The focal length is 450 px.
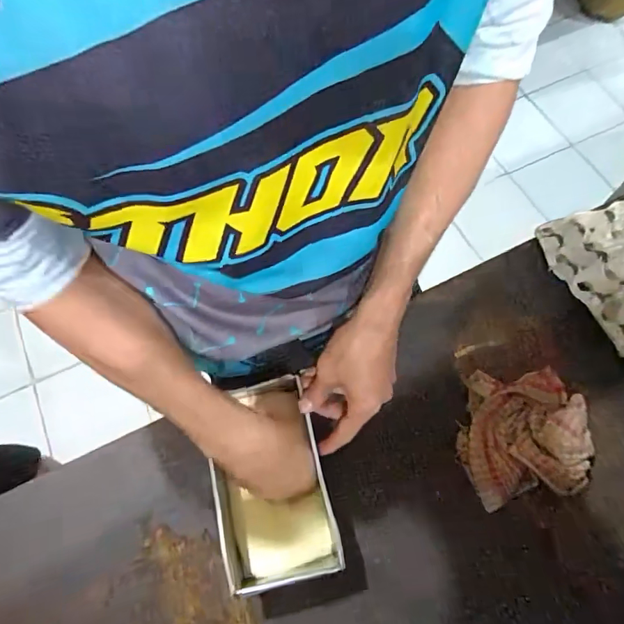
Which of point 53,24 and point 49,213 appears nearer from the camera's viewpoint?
point 53,24

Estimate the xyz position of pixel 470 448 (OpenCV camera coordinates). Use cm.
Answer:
(18.6, 16.0, 52.4)

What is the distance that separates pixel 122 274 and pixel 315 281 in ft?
0.553

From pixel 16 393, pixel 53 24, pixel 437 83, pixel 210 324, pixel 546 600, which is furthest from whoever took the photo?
pixel 16 393

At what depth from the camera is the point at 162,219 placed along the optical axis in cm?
26.8

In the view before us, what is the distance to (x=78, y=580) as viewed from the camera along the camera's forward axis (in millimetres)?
509

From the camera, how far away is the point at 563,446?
50.5 centimetres

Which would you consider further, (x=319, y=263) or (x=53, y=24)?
(x=319, y=263)

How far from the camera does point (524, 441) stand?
0.518m

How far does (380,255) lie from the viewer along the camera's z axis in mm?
413

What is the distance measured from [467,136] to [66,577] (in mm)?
619

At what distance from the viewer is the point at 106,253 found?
14.87 inches

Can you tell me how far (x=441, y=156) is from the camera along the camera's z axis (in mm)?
370

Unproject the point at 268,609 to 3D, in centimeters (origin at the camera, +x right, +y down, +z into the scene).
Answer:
(-4.7, 32.3, 48.6)

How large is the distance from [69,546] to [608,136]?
2.064 meters

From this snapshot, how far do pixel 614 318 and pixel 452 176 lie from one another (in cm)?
35.5

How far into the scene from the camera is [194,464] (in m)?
0.538

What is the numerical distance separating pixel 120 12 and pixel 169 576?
1.752ft

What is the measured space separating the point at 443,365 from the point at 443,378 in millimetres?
18

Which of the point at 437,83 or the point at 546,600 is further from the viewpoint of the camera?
the point at 546,600

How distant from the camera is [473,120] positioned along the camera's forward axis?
0.357 meters

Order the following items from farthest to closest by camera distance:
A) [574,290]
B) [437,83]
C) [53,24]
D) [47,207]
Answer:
[574,290]
[437,83]
[47,207]
[53,24]

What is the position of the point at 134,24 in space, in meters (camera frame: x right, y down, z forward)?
(-0.070, -0.113, 0.176)
